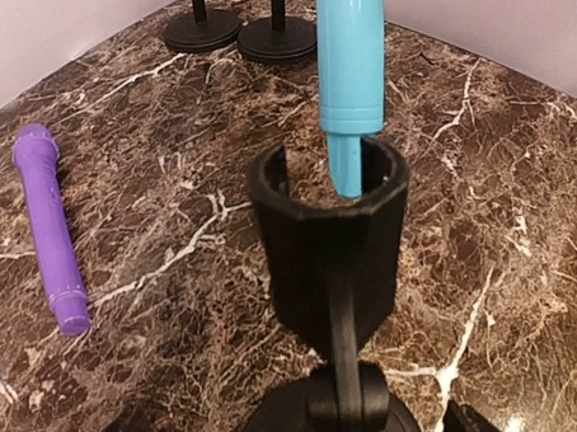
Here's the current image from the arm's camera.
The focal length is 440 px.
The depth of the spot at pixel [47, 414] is 10 in.
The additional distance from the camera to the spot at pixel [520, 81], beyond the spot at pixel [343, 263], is 15 in.
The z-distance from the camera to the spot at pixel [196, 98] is 18 in.
